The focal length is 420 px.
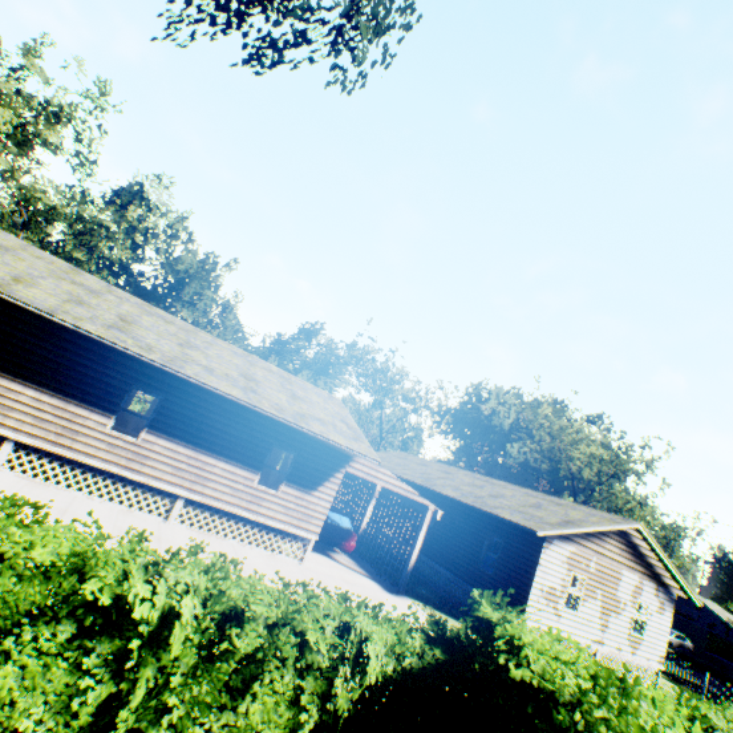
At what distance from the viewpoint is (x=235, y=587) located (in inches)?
207

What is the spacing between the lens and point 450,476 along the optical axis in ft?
92.1

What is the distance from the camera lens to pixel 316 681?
5.48 meters

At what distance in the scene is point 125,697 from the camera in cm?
454

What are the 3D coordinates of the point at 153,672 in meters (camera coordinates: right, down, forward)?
(-2.21, 3.17, 4.63)

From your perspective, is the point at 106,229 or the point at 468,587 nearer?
the point at 468,587

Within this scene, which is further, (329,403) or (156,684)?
(329,403)

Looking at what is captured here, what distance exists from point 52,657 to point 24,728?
535 millimetres

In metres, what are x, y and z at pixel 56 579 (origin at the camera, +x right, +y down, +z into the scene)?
(-3.03, 2.08, 4.34)

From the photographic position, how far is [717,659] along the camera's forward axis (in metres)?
32.7

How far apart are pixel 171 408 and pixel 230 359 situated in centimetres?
387

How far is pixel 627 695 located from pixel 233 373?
559 inches

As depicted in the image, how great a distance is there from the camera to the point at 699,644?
148ft

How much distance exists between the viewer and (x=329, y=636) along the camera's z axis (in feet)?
17.7

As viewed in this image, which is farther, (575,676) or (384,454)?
(384,454)

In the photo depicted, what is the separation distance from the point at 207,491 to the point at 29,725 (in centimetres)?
1086

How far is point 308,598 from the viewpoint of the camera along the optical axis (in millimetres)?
6192

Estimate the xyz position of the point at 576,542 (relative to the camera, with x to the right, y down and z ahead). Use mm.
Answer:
(9242, 7679, 18792)

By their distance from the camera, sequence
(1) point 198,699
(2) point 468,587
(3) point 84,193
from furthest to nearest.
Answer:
(3) point 84,193 > (2) point 468,587 > (1) point 198,699

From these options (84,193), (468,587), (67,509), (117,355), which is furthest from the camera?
(84,193)

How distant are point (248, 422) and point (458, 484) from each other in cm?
1485

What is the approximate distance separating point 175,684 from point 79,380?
1121 centimetres

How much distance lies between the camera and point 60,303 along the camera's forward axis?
12848mm
